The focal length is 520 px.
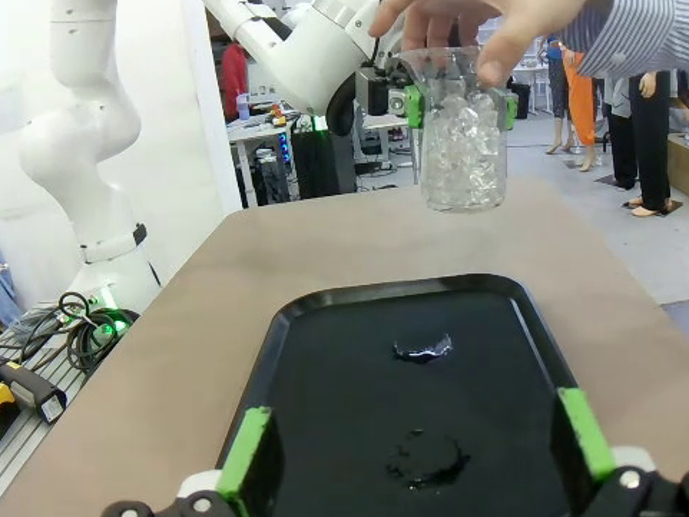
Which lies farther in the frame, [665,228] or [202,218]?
[665,228]

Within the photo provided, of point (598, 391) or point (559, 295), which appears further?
point (559, 295)

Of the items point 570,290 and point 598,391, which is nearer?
point 598,391

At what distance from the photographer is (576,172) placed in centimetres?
395.9

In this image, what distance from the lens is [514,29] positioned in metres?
0.277

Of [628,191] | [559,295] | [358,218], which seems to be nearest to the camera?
[559,295]

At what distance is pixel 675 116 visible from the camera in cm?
343.5

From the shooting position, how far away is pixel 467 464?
12.19 inches

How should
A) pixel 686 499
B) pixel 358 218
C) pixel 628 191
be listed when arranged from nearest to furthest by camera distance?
pixel 686 499
pixel 358 218
pixel 628 191

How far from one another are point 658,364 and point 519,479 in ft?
0.521

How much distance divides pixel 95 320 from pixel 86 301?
0.111 feet

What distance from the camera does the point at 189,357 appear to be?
50.3cm

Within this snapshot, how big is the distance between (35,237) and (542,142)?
15.367ft

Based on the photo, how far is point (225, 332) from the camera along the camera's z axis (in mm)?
542

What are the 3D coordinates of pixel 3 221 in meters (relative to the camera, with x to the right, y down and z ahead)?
(-1.582, -0.163, 2.062)

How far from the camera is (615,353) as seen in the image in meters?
0.377

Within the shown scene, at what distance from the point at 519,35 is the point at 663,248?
109.07 inches

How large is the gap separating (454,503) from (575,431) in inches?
7.88

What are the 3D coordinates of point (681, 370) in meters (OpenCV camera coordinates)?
(0.256, 0.087, 0.335)

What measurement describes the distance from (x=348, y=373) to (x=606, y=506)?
1.167 feet

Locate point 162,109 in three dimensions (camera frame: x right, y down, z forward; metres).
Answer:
(-0.664, -0.536, 1.767)

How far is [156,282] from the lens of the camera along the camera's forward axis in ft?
3.015

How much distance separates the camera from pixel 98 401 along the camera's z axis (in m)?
0.450
